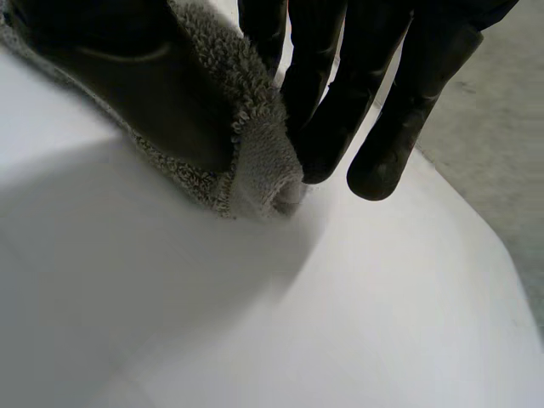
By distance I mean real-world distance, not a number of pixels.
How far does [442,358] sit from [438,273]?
0.084 m

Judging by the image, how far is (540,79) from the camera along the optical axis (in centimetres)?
44.8

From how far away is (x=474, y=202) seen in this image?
1.758 ft

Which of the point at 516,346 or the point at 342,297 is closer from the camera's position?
the point at 342,297

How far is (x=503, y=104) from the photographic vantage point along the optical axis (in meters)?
0.474

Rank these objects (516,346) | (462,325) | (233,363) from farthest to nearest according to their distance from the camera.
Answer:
1. (516,346)
2. (462,325)
3. (233,363)

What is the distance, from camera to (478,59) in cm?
46.8

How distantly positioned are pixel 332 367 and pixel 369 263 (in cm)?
8.2

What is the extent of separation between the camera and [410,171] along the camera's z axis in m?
0.433

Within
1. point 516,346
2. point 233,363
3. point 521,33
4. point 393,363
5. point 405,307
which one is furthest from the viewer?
point 521,33

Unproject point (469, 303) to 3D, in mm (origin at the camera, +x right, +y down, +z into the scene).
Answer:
(171, 87, 284)

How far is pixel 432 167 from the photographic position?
53.1 centimetres

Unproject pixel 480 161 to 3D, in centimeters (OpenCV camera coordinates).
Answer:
(32.6, -6.1, 51.2)

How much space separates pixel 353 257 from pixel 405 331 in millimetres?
52

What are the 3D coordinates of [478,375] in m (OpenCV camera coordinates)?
(0.142, 0.118, 0.225)

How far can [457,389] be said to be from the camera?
198mm

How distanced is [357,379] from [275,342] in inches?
1.89

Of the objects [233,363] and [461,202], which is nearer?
[233,363]

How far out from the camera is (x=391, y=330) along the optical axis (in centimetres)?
18.7

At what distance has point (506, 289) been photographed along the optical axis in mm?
379

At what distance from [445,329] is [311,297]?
0.128 m

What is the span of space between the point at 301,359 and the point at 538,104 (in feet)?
1.708
